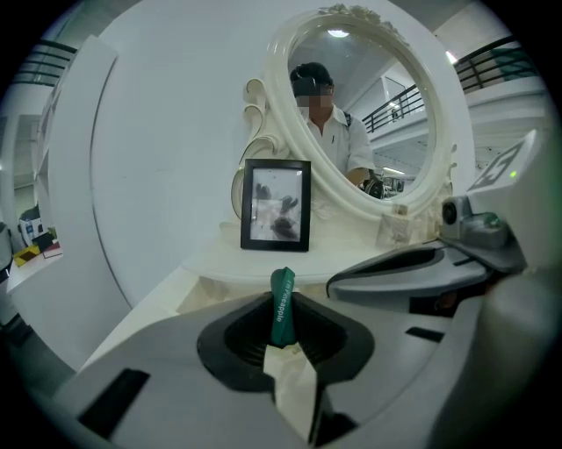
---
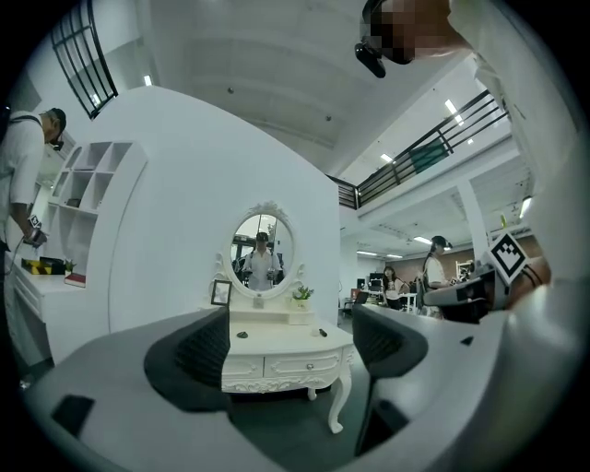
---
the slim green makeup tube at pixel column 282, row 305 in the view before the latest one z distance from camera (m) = 0.097
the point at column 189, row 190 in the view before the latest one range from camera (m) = 0.295
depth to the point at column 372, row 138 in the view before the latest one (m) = 3.110
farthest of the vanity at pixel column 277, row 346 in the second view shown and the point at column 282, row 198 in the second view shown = point at column 282, row 198 in the second view shown
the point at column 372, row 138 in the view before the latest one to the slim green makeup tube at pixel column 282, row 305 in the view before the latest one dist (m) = 4.925
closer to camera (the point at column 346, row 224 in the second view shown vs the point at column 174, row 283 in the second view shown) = point at column 174, row 283 in the second view shown
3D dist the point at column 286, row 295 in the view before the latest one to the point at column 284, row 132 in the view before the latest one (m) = 0.259
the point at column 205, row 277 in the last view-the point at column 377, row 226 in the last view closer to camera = point at column 205, row 277 in the last view
